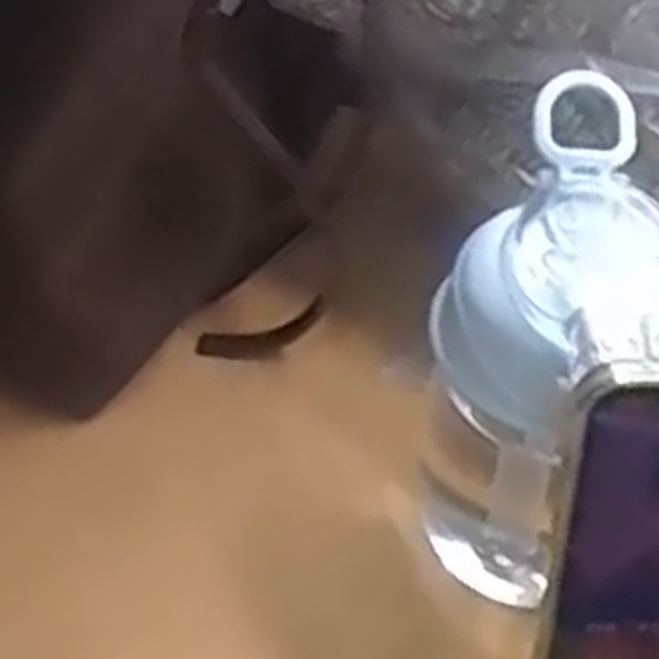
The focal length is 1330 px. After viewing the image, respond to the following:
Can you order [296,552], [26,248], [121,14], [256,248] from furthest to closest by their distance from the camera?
[256,248], [296,552], [26,248], [121,14]

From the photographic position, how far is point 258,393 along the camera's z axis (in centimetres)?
52.1

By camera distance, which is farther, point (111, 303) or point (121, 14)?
point (111, 303)

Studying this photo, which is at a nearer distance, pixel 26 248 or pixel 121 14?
pixel 121 14

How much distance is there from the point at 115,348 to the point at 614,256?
194 millimetres

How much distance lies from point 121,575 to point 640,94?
0.24 meters

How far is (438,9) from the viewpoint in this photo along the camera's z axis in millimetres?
468

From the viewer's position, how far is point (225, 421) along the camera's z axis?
509 mm

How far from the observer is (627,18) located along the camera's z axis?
456 millimetres

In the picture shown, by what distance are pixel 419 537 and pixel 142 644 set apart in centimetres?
10.4

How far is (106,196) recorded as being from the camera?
0.43 metres

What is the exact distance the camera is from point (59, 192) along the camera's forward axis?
407 mm

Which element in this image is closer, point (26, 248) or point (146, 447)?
point (26, 248)

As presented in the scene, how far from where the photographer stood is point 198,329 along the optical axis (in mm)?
538

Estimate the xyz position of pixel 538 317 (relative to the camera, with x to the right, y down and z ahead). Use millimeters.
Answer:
(58, -4, 379)

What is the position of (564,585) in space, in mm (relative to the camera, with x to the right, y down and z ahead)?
(65, 71, 391)

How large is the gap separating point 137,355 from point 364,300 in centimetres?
9.3

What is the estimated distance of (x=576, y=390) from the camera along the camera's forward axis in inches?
14.16

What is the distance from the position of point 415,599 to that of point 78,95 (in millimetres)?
207

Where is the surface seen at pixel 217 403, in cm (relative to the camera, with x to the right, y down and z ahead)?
(-4.4, 2.8, 51.6)

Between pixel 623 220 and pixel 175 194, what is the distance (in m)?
0.16

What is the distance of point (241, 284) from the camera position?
1.767ft

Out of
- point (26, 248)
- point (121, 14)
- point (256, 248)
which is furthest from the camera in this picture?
point (256, 248)
